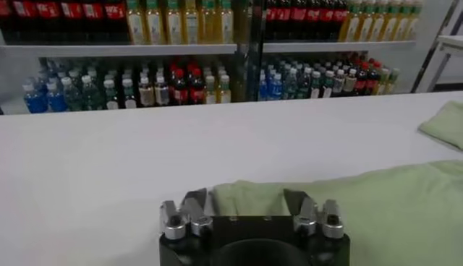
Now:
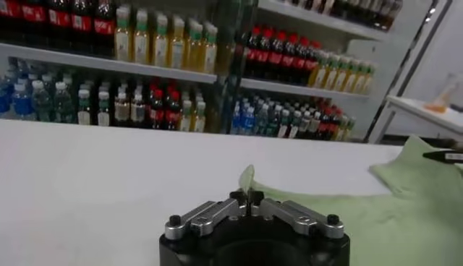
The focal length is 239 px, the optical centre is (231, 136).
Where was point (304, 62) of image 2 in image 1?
[332, 13]
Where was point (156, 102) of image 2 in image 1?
[179, 82]
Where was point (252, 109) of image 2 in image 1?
[278, 76]
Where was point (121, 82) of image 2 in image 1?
[143, 67]
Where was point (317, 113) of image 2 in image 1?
[353, 70]
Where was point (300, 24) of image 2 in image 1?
out of view
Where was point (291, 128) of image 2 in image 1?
[324, 90]
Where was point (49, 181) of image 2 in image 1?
[65, 173]
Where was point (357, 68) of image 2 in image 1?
[398, 9]
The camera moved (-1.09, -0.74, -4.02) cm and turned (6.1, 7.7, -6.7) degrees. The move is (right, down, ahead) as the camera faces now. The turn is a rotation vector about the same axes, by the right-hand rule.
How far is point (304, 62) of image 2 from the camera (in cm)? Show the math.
In image 1: (332, 13)
Lens distortion: small
With the camera's turn undone = (332, 13) rotated by (-6.1, -7.7, 6.7) degrees = (303, 58)
Disparity in y = 58 − 62 = -4 px, too small to triangulate
Estimated depth ≈ 124.4 cm
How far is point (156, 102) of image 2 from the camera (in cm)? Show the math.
In image 1: (179, 82)
Lens distortion: small
With the camera's turn undone = (179, 82) rotated by (-6.1, -7.7, 6.7) degrees = (151, 99)
Disparity in x = 151 − 156 = -5 px, too small to triangulate
Estimated depth ≈ 109.2 cm
